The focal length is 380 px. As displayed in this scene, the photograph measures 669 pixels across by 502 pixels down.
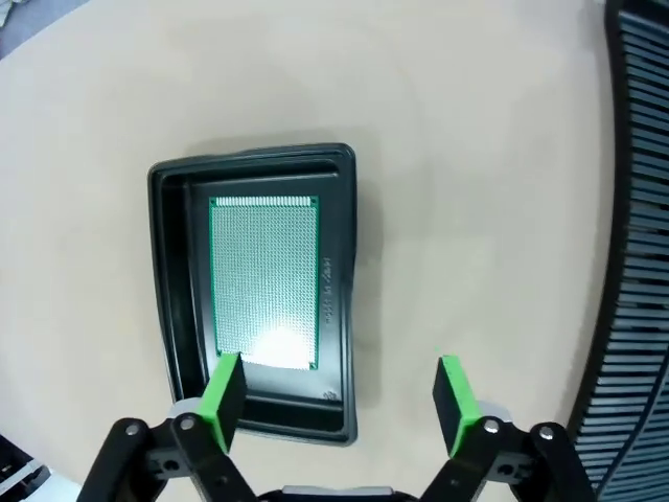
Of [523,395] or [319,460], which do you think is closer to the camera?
[523,395]

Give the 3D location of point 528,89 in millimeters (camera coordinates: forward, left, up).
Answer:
(195, -121, 107)

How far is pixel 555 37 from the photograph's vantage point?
183 mm

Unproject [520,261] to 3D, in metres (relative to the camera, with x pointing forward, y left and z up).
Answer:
(0.215, -0.116, -0.001)

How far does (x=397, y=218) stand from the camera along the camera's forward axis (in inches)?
8.93

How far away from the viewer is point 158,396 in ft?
0.968

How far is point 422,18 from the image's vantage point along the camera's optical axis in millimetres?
201

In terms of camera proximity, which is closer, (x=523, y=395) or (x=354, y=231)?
(x=354, y=231)

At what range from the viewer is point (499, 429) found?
0.297 ft

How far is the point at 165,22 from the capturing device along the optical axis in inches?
9.35

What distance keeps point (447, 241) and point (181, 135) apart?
0.201 m

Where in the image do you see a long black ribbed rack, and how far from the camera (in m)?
[639, 241], 0.175 m

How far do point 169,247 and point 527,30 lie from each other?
281 mm

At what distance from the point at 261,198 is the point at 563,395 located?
25.4cm

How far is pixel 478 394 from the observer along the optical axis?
0.234m

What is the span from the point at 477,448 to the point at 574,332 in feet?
0.588

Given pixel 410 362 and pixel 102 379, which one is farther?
pixel 102 379

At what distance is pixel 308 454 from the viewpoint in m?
0.271
